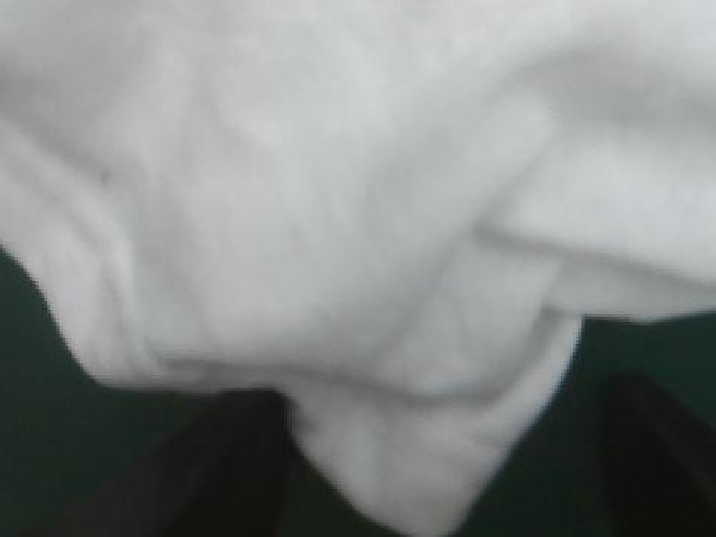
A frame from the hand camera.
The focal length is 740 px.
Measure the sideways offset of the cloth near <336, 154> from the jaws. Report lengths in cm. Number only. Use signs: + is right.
-1.6
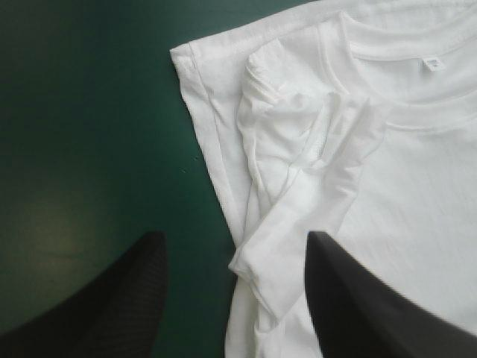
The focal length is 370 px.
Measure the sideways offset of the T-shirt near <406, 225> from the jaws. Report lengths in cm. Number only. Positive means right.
13.8
